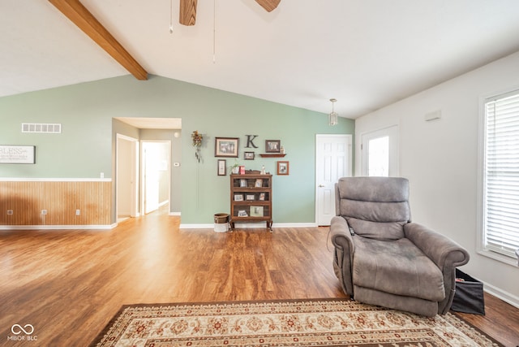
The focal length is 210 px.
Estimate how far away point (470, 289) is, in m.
1.75
